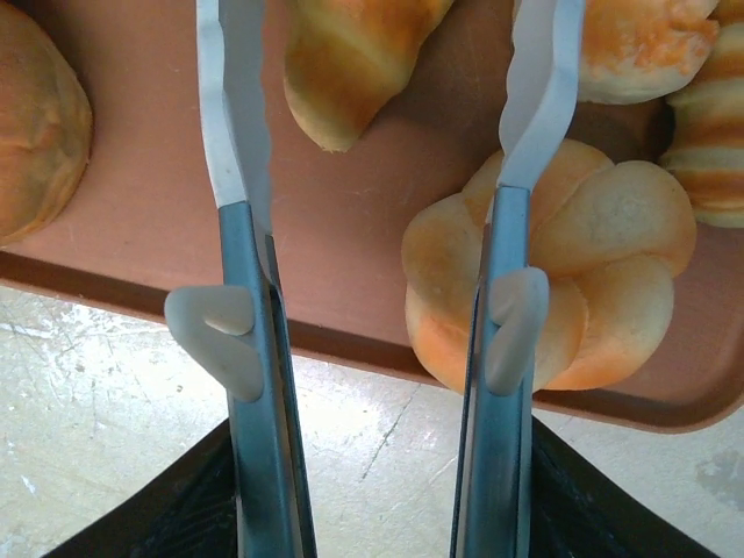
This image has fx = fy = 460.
**Question:** Filling the blank in 'the ridged roll at (703, 140) is to the ___ of the croissant at (350, 58)', which word makes it true, left or right? Answer in JSON.
**Answer:** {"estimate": "right"}

**Question:** Looking from the camera, should the label 'the croissant at (350, 58) is on the right of the ridged roll at (703, 140)' be rejected? Answer in JSON.
**Answer:** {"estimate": "yes"}

